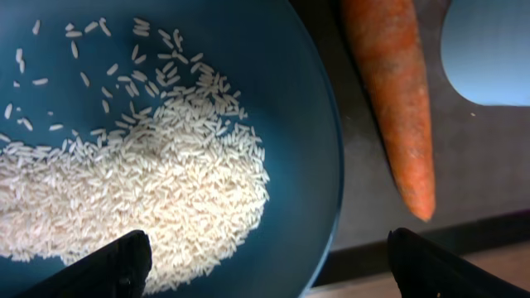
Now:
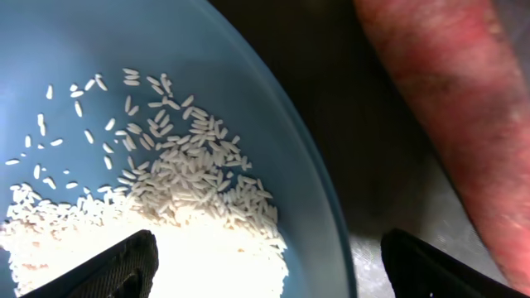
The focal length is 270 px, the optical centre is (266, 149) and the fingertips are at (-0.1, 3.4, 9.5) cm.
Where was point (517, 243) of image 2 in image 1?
[411, 167]
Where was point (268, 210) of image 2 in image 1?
[257, 151]
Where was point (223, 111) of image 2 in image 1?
[230, 69]
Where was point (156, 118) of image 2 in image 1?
[164, 69]
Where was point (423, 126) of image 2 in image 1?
[371, 93]
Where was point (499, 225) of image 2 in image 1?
[404, 157]
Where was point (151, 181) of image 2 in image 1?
[154, 125]
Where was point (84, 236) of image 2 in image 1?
[70, 177]
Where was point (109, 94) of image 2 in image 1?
[114, 41]
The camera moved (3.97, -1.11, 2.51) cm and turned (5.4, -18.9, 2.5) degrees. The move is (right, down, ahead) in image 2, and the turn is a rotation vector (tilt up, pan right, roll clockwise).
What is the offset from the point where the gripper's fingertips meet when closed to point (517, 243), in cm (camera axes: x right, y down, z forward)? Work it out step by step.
Same point in image 1: (411, 167)
Lens distortion: small
Without the rotation = (411, 167) rotated by (-5.4, 18.9, -2.5) degrees = (562, 192)
Parallax in y = 192 - 243 = -51 px
Pixels from centre = 192 - 149 = 43 px
Depth = (focal length · move down - pixels from centre · move ahead) / parallax = (270 · (-1.11) - 43 · 2.51) / (-51) = (-299.7 - 107.93) / (-51) = -407.63 / (-51) = 8.0 cm
Right of the camera = (x - centre x) · depth / focal length = (517 - 266) · 8.0 / 270 = 7.4 cm
Down from the camera = (y - centre y) · depth / focal length = (243 - 149) · 8.0 / 270 = 2.8 cm
From the fingertips = (right, down, depth) - fingertips = (7.4, 2.8, 8.0) - (-0.1, 3.4, 9.5) = (7.5, -0.6, -1.5) cm
Would closing now pinch that exact spot? no
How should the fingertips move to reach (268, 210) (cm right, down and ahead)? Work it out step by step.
Same point in image 1: (257, 151)
Lens distortion: small
Without the rotation = (257, 151) rotated by (-5.4, 18.9, -2.5) degrees = (349, 176)
Parallax in x = 349 - 268 = 81 px
Pixels from centre = 349 - 266 = 83 px
Depth = (focal length · move right - pixels from centre · move ahead) / parallax = (270 · 3.97 - 83 · 2.51) / 81 = (1071.9 - 208.33) / 81 = 863.57 / 81 = 10.7 cm
Right of the camera = (x - centre x) · depth / focal length = (268 - 266) · 10.7 / 270 = 0.1 cm
Down from the camera = (y - centre y) · depth / focal length = (210 - 149) · 10.7 / 270 = 2.4 cm
From the fingertips = (right, down, depth) - fingertips = (0.1, 2.4, 10.7) - (-0.1, 3.4, 9.5) = (0.2, -1.0, 1.2) cm
Would closing now pinch that exact spot? maybe
